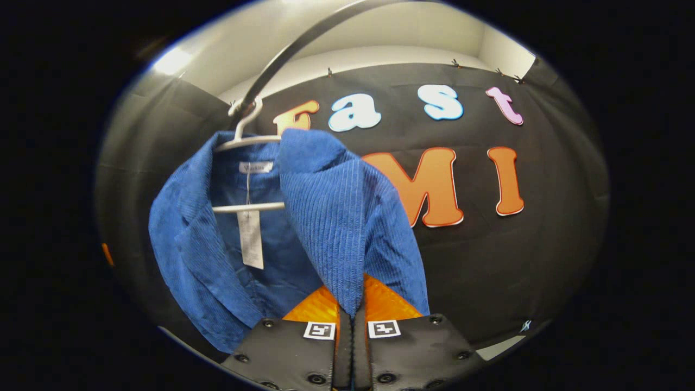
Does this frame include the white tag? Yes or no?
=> Yes
